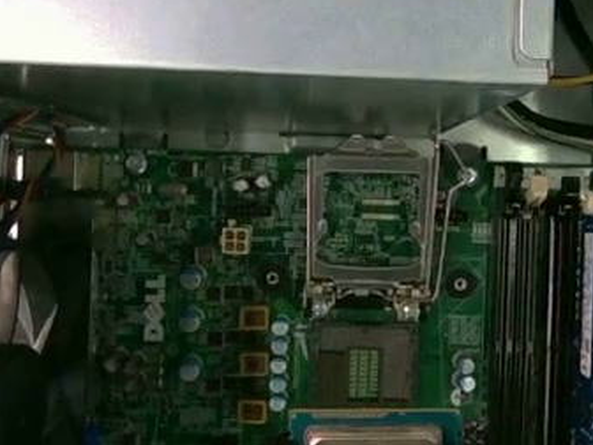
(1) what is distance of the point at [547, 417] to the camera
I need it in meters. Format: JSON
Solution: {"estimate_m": 0.276}
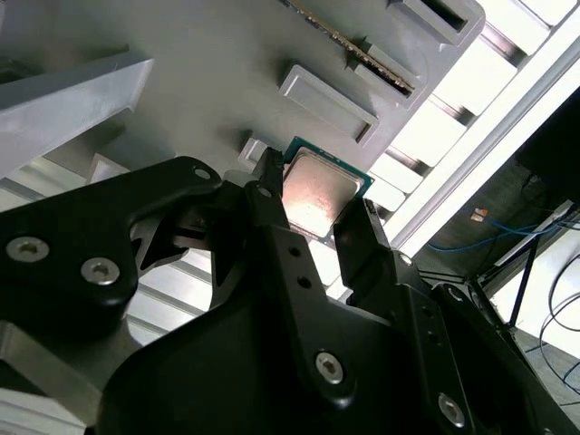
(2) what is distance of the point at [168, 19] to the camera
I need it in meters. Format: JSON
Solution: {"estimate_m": 0.188}
